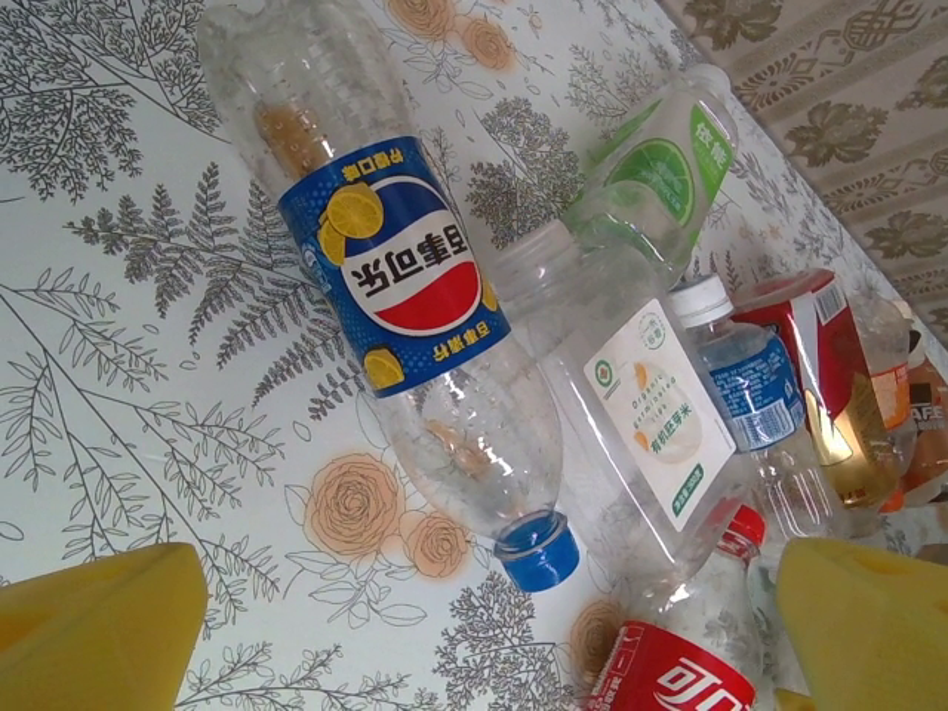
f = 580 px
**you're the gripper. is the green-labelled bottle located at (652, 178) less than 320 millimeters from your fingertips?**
Yes

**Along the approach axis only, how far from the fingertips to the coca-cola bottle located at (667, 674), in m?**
0.090 meters

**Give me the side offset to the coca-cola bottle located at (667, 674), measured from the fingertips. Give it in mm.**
78 millimeters to the right

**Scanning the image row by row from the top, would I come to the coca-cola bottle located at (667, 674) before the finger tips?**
No

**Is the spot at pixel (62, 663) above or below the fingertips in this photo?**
Below

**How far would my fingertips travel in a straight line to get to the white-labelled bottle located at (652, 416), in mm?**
176 millimeters

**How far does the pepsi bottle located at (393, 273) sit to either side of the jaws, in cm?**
3.0 centimeters to the left

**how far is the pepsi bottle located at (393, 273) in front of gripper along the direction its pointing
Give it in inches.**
4.4 inches

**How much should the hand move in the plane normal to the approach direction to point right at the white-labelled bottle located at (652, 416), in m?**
0.074 meters to the right / 0.062 meters down

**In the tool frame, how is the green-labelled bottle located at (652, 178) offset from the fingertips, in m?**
0.079 meters to the right / 0.029 meters up / 0.211 meters forward

